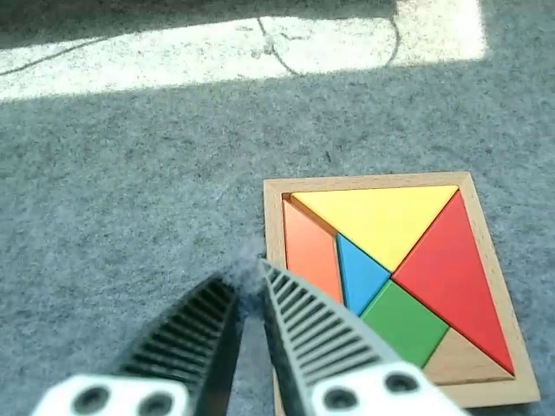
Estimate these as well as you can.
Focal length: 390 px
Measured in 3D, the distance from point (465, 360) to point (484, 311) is 3 centimetres.
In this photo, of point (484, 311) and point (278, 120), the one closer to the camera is point (484, 311).
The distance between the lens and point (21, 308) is 20 centimetres.
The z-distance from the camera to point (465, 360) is 18 centimetres.
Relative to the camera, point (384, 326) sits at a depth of 19 centimetres.
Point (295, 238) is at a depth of 21 centimetres.
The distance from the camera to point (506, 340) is 19 centimetres.
